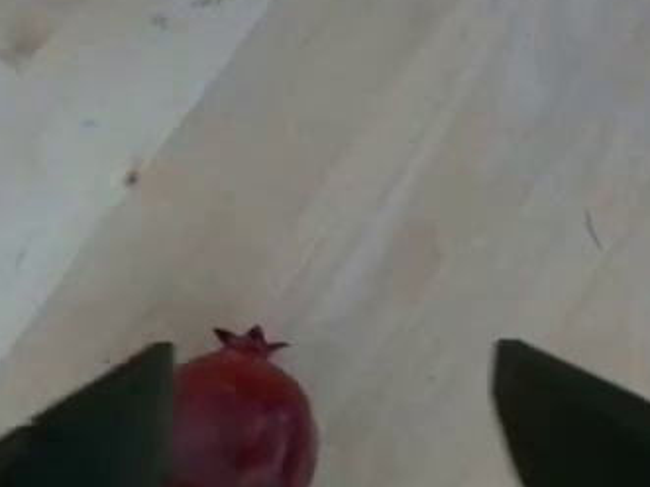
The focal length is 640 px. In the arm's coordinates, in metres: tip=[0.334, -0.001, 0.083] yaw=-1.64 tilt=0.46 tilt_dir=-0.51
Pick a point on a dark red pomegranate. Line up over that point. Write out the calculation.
Dark red pomegranate: pixel (242, 425)
Spot straight below the gripper: (252, 334)
Offset right in the picture ≈ -0.008 m
Offset up in the picture ≈ -0.020 m
Picture right, in the arm's axes = (cos(yaw), sin(yaw)) = (cos(-1.64), sin(-1.64)) = (-0.069, -0.998)
Picture up, in the arm's axes = (-sin(yaw), cos(yaw)) = (0.998, -0.069)
Move = offset right * picture right + offset up * picture up = -0.008 * (-0.069, -0.998) + (-0.020) * (0.998, -0.069) = (-0.019, 0.009) m
Target = tip + move = (0.334, -0.001) + (-0.019, 0.009) = (0.315, 0.008) m
Length of the move = sqrt((-0.019)^2 + 0.009^2) = 0.021 m
Lined up already (within 0.02 m)? 0.021 >= 0.02, so no
